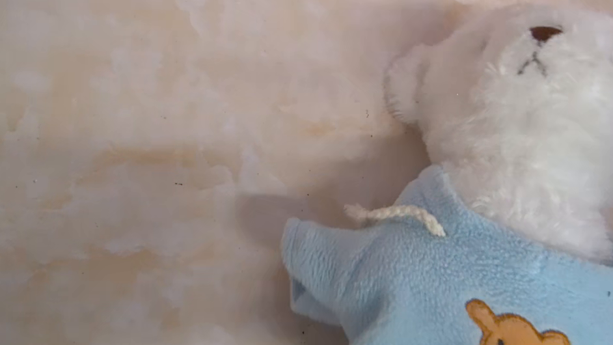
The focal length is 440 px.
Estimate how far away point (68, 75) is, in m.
0.232
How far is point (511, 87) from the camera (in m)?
0.212
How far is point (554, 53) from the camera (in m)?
0.210
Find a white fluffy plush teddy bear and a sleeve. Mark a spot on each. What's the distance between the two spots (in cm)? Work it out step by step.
White fluffy plush teddy bear: pixel (486, 293), depth ~ 16.9 cm
Sleeve: pixel (321, 252), depth ~ 19.4 cm
Offset in the image plane ~ 6.4 cm
Depth offset = 19.4 - 16.9 = 2.5 cm
Total distance = sqrt(offset in the image plane**2 + depth offset**2) = sqrt(6.4**2 + 2.5**2) = 6.9 cm
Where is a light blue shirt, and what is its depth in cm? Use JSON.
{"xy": [403, 285], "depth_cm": 17.1}
